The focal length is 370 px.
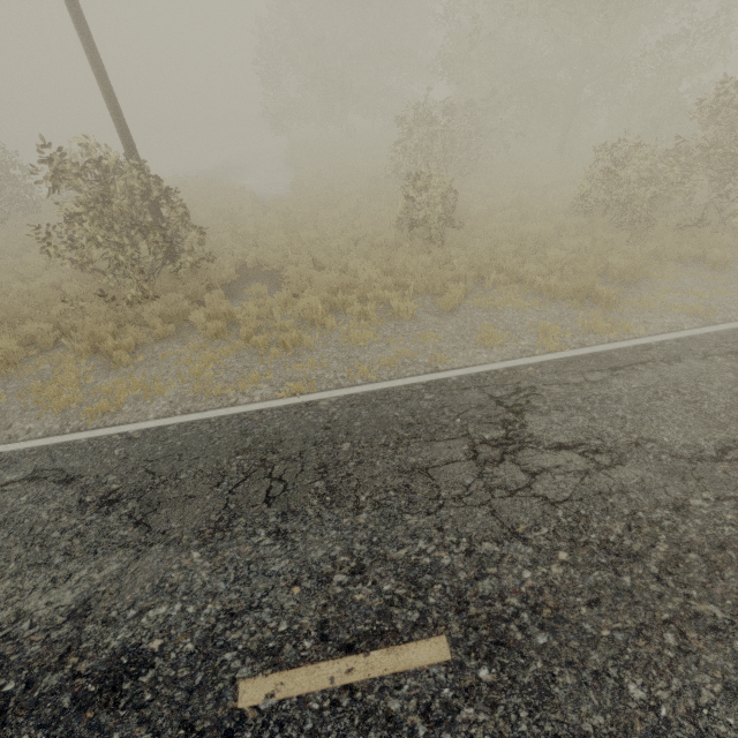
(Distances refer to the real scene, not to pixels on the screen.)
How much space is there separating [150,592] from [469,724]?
311 cm

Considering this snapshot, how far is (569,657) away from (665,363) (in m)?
4.87

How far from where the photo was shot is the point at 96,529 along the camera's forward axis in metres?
4.30

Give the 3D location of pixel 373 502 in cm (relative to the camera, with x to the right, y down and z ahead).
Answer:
(5, 155, 429)

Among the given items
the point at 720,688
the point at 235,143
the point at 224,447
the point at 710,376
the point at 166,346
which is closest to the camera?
the point at 720,688

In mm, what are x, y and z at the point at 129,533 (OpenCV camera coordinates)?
(-2743, 1884, 4230)

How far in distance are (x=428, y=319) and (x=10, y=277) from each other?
40.6 feet

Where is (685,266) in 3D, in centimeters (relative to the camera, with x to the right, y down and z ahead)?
(761, -245, 887)

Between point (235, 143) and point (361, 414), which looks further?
point (235, 143)

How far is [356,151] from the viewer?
23.7 meters

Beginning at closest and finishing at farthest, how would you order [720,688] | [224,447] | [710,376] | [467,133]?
[720,688] → [224,447] → [710,376] → [467,133]

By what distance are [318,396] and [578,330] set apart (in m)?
5.13

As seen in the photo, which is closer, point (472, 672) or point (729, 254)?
point (472, 672)

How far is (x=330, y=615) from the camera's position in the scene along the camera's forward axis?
3.40 metres

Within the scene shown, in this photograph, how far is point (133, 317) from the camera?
920 centimetres

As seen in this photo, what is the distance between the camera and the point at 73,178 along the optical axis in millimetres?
7906

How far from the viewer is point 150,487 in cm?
474

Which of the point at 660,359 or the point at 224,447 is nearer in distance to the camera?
the point at 224,447

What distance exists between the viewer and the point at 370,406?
18.6 ft

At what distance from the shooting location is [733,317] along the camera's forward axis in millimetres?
7008

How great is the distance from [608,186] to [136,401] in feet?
42.8

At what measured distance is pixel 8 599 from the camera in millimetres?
3748

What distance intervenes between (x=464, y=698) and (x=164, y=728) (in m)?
2.35
